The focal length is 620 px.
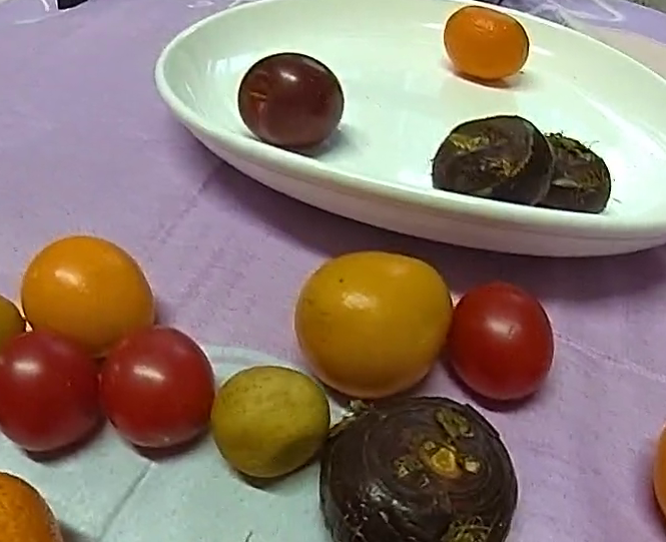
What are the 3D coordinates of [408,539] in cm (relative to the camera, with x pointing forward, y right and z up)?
(11.1, 1.6, -5.1)

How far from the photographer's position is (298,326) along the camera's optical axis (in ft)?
0.507

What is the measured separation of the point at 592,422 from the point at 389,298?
0.070 m

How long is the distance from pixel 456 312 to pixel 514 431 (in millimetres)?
35

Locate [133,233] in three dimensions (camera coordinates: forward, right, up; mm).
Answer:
(212, -69, 15)

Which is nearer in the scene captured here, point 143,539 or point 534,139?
point 143,539

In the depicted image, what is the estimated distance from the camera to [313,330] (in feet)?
0.495

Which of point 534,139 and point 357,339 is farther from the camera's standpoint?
point 534,139

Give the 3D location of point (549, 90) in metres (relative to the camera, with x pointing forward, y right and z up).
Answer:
(0.320, 0.120, 0.105)

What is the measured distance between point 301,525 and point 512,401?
0.228 feet

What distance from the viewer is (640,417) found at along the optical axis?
0.535 ft

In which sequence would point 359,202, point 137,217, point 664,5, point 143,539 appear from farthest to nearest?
point 664,5
point 137,217
point 359,202
point 143,539

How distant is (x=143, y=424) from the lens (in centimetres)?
13.7

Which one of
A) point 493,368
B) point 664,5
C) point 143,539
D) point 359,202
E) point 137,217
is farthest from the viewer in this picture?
point 664,5

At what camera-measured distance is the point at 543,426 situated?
158mm

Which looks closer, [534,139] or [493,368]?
[493,368]

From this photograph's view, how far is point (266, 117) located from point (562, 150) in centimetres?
10.8

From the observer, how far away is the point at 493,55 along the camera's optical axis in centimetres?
30.4

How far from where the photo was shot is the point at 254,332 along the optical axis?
17.7 cm

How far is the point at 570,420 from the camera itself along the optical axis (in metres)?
0.160

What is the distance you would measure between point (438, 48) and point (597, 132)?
0.106m

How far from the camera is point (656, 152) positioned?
272mm

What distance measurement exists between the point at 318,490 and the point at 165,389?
0.044 meters
